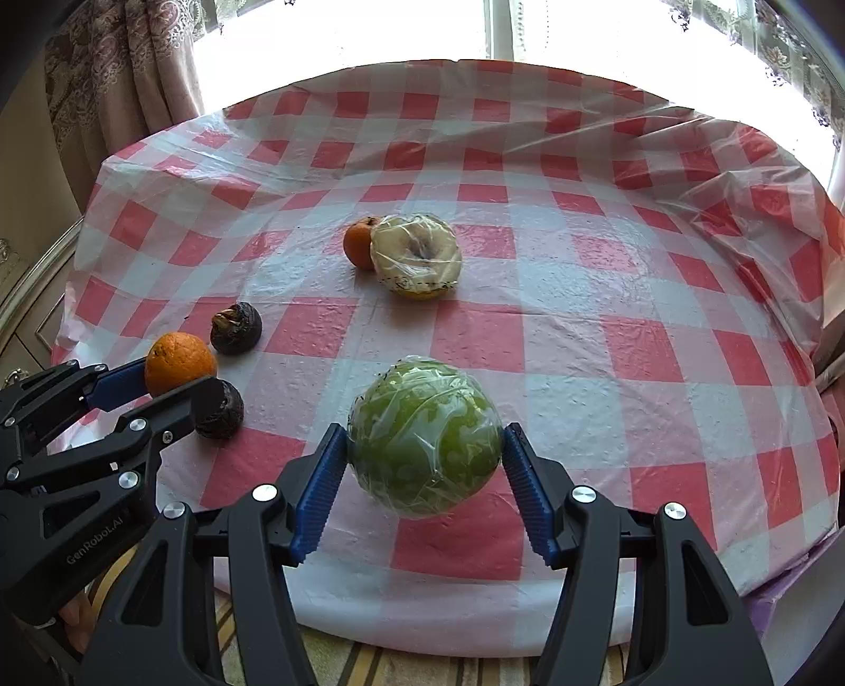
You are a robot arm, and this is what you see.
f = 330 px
Does the dark dried fruit located at (236, 327) have to move farther from or closer to the camera to get to the green fruit located at (423, 429)?
=> closer
hey, in this photo is the dark dried fruit located at (236, 327) on the left or right side of the green fruit located at (423, 429)?
=> left
Moving the small orange located at (180, 358) so it sits at the dark dried fruit located at (236, 327): farther from the camera, or closer to the camera?
=> farther
From the viewpoint of the camera, is the green fruit located at (423, 429) to the right or left of the small orange located at (180, 358)?
=> right
